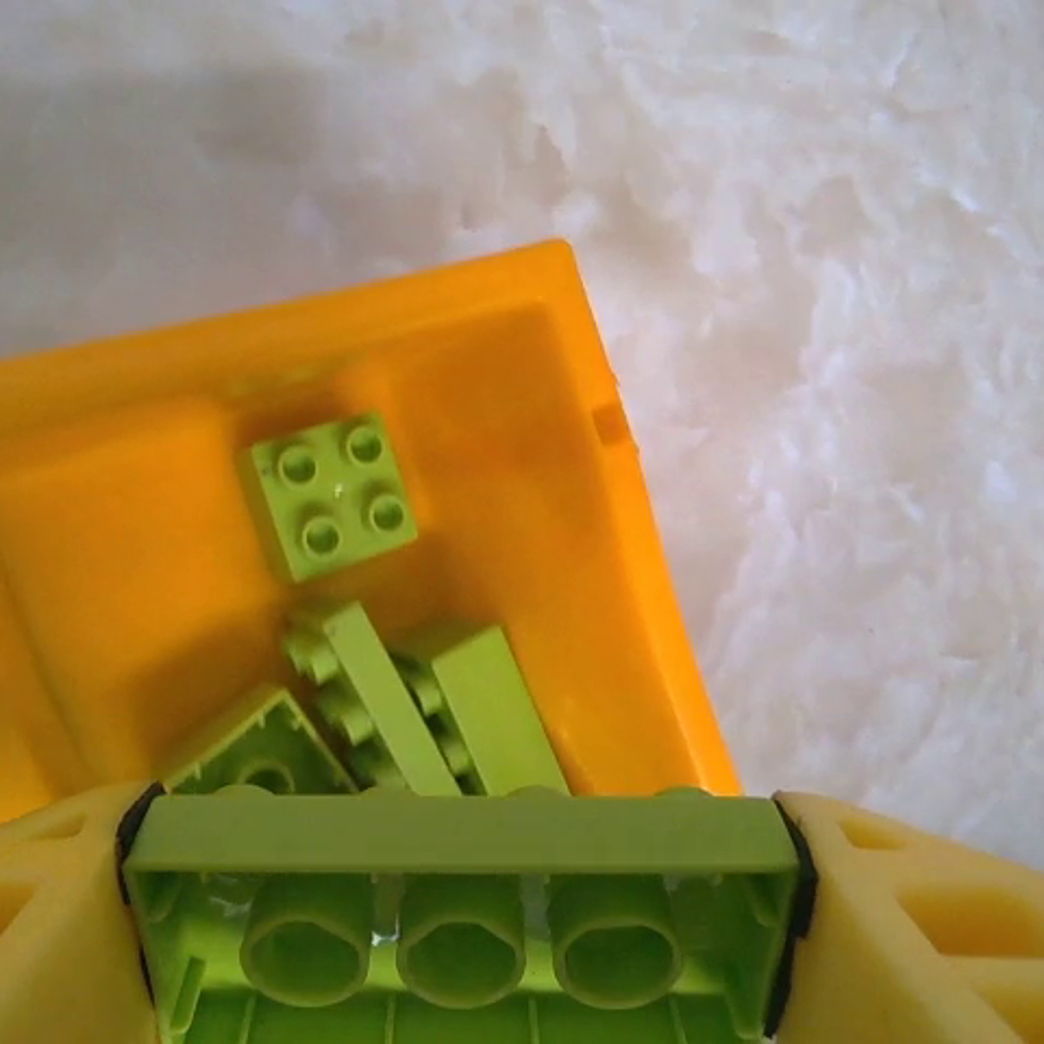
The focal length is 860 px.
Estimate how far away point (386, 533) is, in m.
0.19
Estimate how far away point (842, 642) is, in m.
0.29
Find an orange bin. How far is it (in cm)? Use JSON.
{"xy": [83, 599], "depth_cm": 18.7}
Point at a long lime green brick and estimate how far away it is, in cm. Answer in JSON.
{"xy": [388, 914], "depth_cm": 8.4}
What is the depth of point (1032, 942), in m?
0.07
